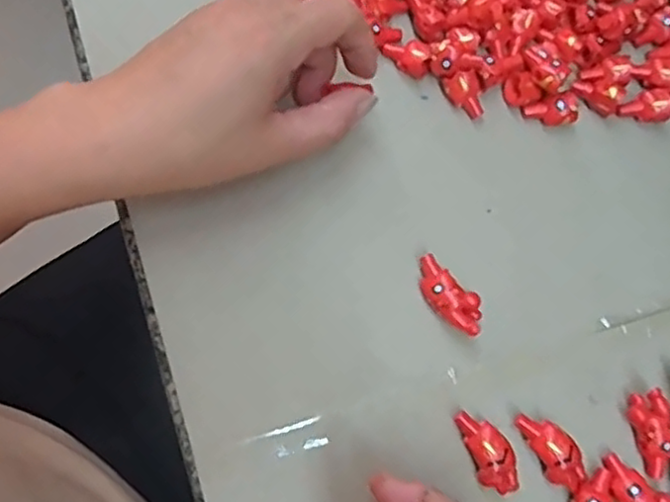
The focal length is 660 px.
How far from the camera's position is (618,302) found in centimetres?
33.8

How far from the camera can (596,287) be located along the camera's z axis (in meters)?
0.339

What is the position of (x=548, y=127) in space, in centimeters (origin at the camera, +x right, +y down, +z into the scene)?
(11.2, -6.5, 35.5)

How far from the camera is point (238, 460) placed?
0.311m

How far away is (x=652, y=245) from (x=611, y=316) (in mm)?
44

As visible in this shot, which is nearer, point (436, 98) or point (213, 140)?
point (213, 140)

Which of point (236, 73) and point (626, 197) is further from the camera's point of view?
point (626, 197)

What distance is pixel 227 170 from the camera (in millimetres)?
282

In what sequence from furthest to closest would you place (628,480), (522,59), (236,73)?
(522,59)
(628,480)
(236,73)

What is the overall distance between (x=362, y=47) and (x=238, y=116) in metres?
0.076

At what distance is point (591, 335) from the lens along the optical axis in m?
0.334

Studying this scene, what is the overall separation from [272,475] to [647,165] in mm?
248

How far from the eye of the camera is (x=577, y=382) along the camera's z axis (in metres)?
0.328

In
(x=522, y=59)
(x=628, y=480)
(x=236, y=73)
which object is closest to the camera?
(x=236, y=73)

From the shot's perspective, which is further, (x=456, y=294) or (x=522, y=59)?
(x=522, y=59)

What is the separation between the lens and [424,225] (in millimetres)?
339

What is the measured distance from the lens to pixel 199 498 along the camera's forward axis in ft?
0.984

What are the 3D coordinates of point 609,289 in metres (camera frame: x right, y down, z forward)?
(0.137, 0.019, 0.339)

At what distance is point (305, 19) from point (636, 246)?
20.3cm

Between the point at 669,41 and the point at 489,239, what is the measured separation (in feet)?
0.490

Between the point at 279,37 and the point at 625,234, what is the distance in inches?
8.00

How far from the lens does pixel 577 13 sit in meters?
0.356

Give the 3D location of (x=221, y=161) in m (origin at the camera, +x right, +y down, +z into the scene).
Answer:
(-0.048, -0.038, 0.275)
